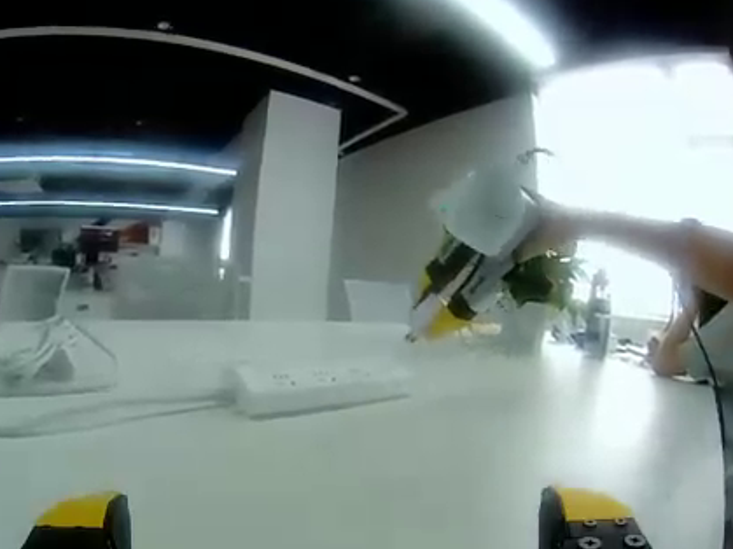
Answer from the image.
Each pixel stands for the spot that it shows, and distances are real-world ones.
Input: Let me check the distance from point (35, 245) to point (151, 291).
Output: 3.61 m
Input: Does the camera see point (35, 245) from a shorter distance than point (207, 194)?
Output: yes
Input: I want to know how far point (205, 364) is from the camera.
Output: 0.41 m
